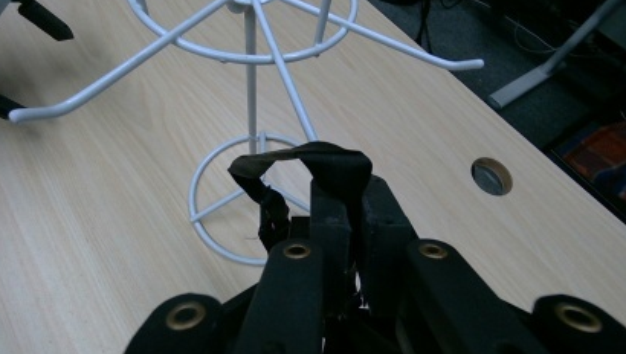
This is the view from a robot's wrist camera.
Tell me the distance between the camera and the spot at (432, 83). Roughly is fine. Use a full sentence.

The depth of the spot at (432, 83) is 42cm.

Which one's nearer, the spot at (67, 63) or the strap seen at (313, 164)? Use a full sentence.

Of the two, the spot at (67, 63) and the strap seen at (313, 164), the one nearest the camera is the strap seen at (313, 164).

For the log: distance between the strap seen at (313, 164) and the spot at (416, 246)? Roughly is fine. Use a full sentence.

As the crow flies, the strap seen at (313, 164) to the spot at (416, 246) is 4cm.

